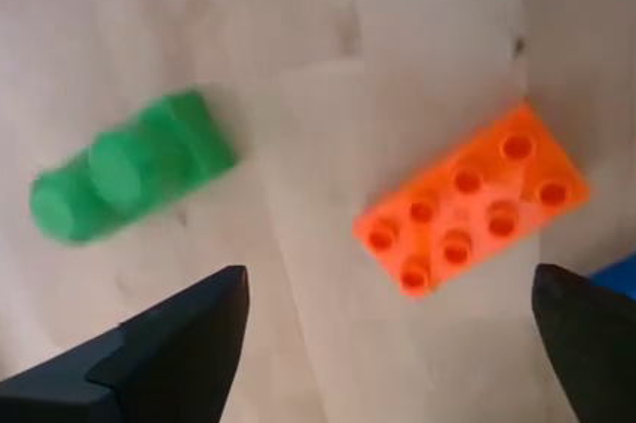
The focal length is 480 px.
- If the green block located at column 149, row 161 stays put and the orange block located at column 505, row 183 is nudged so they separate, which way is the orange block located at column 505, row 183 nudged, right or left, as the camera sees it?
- Right.
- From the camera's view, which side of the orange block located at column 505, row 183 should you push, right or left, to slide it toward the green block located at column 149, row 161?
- Right.
